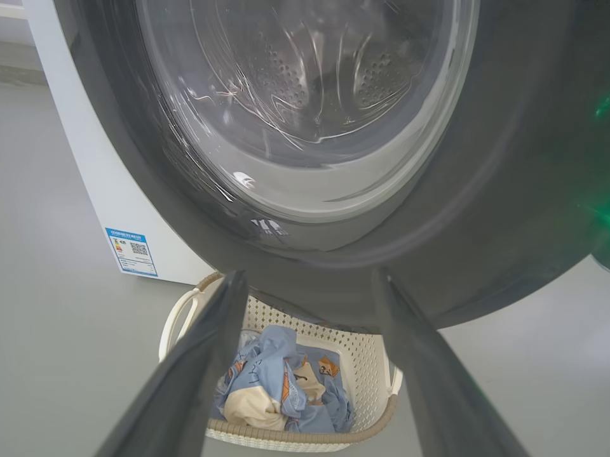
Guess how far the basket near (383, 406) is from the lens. 362 mm
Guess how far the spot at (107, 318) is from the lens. 523 mm
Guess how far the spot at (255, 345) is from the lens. 450 mm
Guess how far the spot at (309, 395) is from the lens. 422 mm
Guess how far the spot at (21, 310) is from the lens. 511 mm
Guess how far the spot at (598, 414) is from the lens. 500 mm
